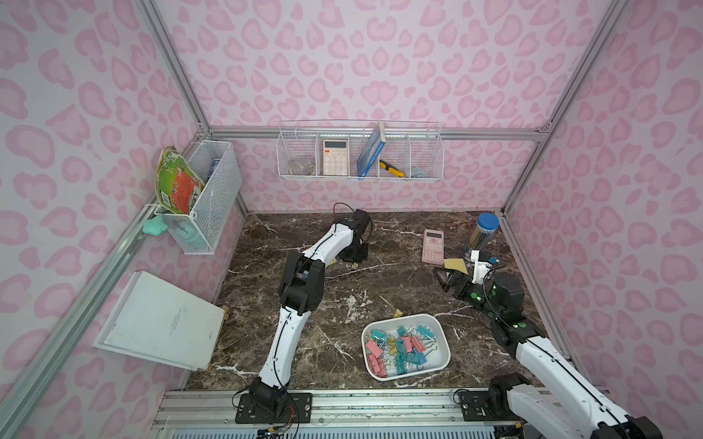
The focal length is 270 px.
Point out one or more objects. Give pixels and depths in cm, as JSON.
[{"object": "yellow binder clip cluster", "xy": [392, 345], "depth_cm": 84.5}, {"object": "pink binder clip", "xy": [376, 362], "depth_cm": 80.4}, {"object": "pencil jar blue lid", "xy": [485, 221], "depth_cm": 92.3}, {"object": "pink calculator", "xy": [432, 239], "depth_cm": 111.2}, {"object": "white storage tray", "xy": [430, 321], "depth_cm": 85.2}, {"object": "teal binder clip", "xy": [378, 336], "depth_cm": 85.1}]
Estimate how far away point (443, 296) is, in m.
0.966
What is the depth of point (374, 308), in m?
0.939
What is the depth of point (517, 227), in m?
1.205
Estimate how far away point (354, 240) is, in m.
0.808
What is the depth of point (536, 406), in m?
0.570
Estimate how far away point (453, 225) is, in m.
1.183
